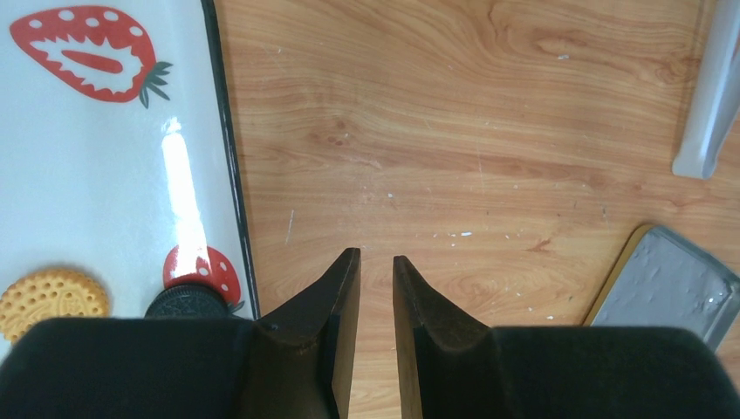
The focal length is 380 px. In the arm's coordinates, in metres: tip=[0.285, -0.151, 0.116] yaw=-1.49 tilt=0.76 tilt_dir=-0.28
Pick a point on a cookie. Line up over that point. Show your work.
Cookie: pixel (55, 292)
Where the gripper would land: (325, 214)
Error right in the picture ≈ -0.149 m
Error up in the picture ≈ -0.035 m
Picture right, in the arm's axes = (cos(yaw), sin(yaw)) = (cos(-1.49), sin(-1.49)) = (0.081, -0.997)
Picture up, in the arm's axes = (-sin(yaw), cos(yaw)) = (0.997, 0.081)
Move = error right · picture right + error up · picture up = -0.149 · (0.081, -0.997) + (-0.035) · (0.997, 0.081) = (-0.047, 0.146) m
New position = tip + move = (0.285, -0.151) + (-0.047, 0.146) = (0.238, -0.005) m
Distance to move = √((-0.047)² + 0.146²) = 0.153 m
Lined up to begin with (within 0.02 m)? 0.153 ≥ 0.02, so no
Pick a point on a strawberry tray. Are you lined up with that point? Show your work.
Strawberry tray: pixel (121, 209)
Where the gripper would land: (325, 214)
Error right in the picture ≈ -0.117 m
Error up in the picture ≈ 0.008 m
Picture right, in the arm's axes = (cos(yaw), sin(yaw)) = (cos(-1.49), sin(-1.49)) = (0.081, -0.997)
Picture up, in the arm's axes = (-sin(yaw), cos(yaw)) = (0.997, 0.081)
Move = error right · picture right + error up · picture up = -0.117 · (0.081, -0.997) + 0.008 · (0.997, 0.081) = (-0.002, 0.117) m
New position = tip + move = (0.285, -0.151) + (-0.002, 0.117) = (0.283, -0.034) m
Distance to move = √((-0.002)² + 0.117²) = 0.117 m
Lined up (within 0.02 m)? 0.117 ≥ 0.02, so no
